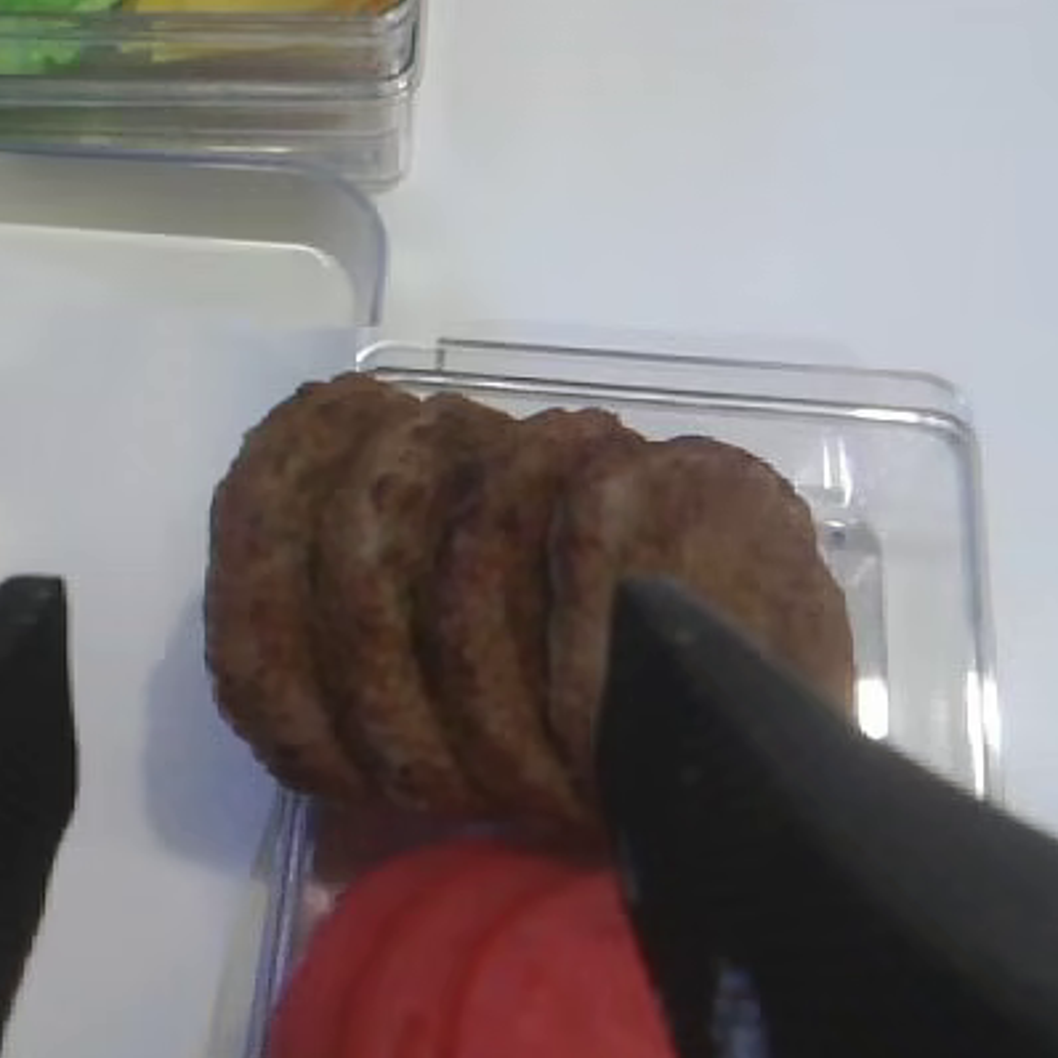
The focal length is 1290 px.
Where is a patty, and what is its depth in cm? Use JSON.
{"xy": [261, 647], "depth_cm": 23.7}
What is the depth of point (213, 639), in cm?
23.8
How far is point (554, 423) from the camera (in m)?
0.268
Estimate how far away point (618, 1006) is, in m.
0.246
